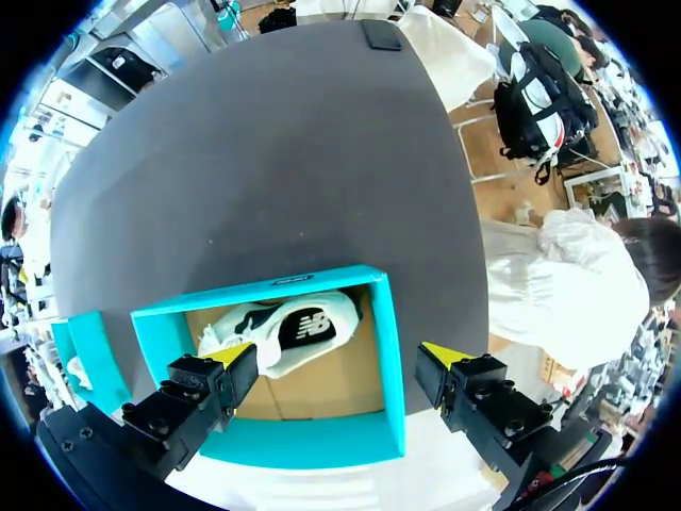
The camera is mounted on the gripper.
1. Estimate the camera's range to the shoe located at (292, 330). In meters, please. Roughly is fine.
~0.32 meters.
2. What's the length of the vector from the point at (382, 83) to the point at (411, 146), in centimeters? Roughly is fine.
~16 centimeters.
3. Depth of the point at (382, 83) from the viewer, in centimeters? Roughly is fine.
~35 centimeters.
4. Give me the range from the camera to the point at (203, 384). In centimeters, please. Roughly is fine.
~6 centimeters.
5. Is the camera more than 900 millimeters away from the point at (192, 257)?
No.
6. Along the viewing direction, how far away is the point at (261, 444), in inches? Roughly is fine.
~12 inches.
